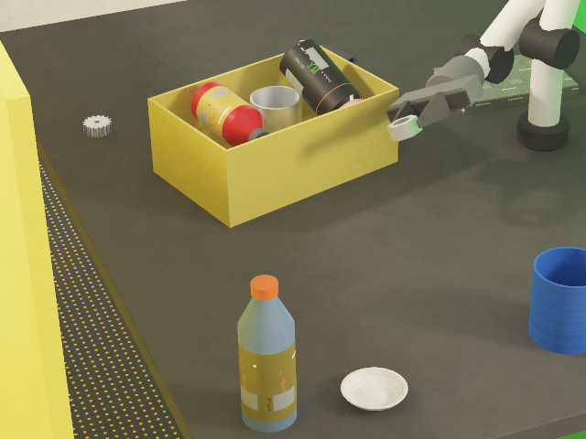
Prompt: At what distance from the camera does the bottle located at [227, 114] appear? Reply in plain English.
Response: About 2.06 m.

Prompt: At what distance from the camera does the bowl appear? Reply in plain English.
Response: About 1.72 m.

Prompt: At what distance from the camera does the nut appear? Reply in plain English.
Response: About 1.96 m.

